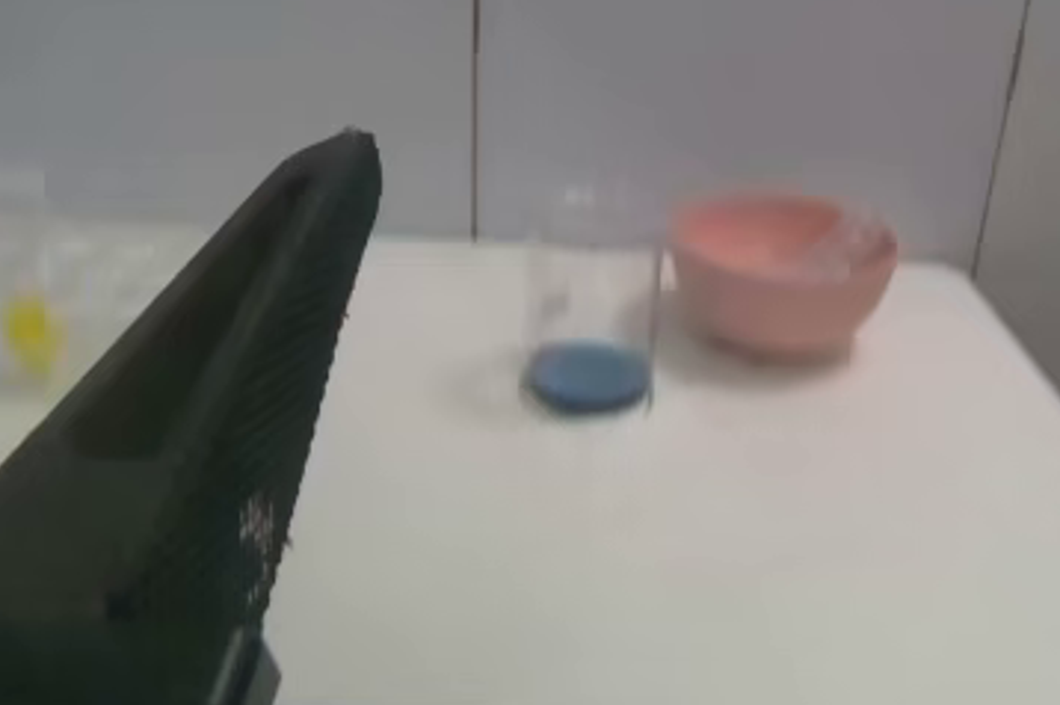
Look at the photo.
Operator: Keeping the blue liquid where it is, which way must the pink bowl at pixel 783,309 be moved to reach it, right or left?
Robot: Left
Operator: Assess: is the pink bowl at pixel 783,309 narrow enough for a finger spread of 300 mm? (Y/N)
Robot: Y
